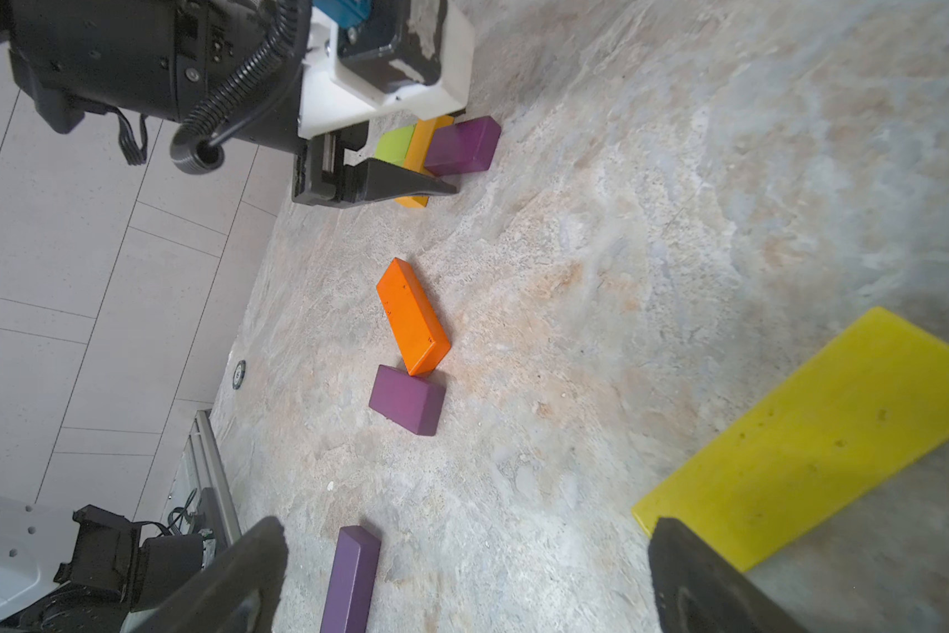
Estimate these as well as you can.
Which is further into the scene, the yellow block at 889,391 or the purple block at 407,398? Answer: the purple block
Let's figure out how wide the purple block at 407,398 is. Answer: approximately 3.0 cm
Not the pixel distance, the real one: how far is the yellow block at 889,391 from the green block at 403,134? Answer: approximately 33.2 cm
